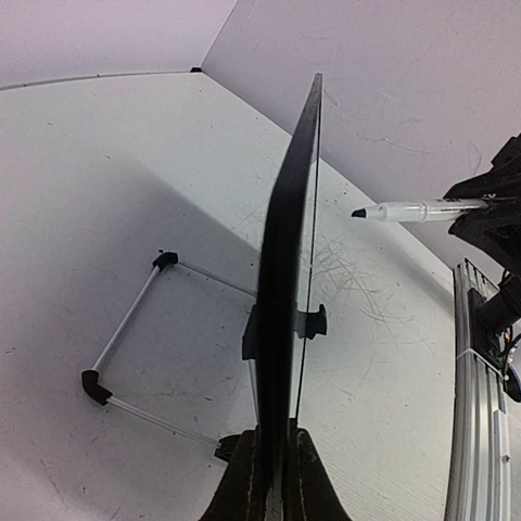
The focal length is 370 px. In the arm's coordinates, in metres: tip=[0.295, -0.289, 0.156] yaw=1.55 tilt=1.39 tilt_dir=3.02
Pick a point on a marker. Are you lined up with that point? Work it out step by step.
Marker: pixel (441, 208)
Spot straight below the gripper: (152, 517)
Error right in the picture ≈ 0.055 m
Error up in the picture ≈ 0.094 m
Picture right, in the arm's axes = (cos(yaw), sin(yaw)) = (cos(1.55), sin(1.55)) = (0.021, 1.000)
Picture up, in the arm's axes = (-sin(yaw), cos(yaw)) = (-1.000, 0.021)
Move = error right · picture right + error up · picture up = 0.055 · (0.021, 1.000) + 0.094 · (-1.000, 0.021) = (-0.093, 0.057) m
New position = tip + move = (0.295, -0.289) + (-0.093, 0.057) = (0.202, -0.232) m
Length of the move = √((-0.093)² + 0.057²) = 0.109 m
Lined up (within 0.02 m)? 0.109 ≥ 0.02, so no
